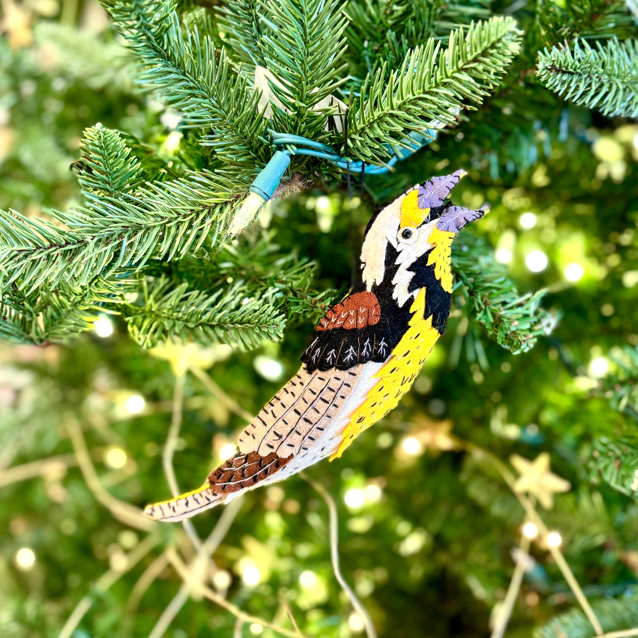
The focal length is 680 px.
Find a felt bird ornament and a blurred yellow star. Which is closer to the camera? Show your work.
Felt bird ornament: pixel (351, 351), depth ≈ 21.3 cm
Blurred yellow star: pixel (538, 479), depth ≈ 33.3 cm
Compare the depths: 21.3 < 33.3
Answer: felt bird ornament
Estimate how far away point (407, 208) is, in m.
0.213
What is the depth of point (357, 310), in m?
0.215
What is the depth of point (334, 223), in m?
0.316
